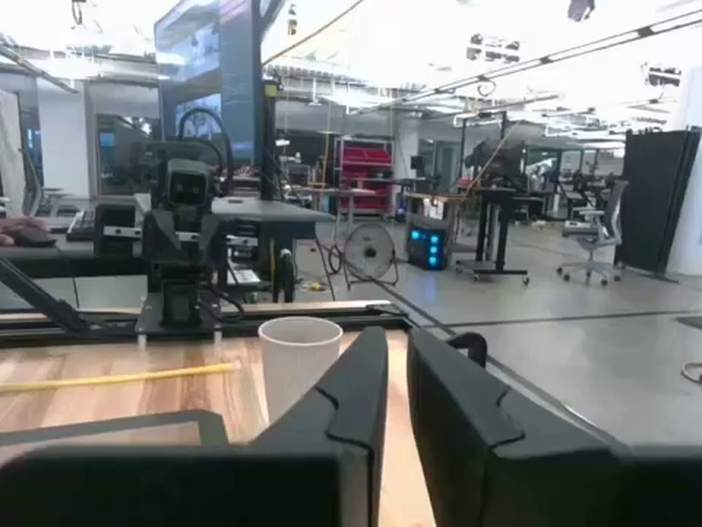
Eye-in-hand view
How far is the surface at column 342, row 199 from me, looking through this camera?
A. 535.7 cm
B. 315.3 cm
A.

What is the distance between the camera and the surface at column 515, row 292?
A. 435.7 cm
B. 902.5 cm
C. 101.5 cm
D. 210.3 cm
A.

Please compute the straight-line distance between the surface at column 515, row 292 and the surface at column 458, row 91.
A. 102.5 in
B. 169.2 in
A.

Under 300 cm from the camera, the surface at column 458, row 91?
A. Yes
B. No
B.

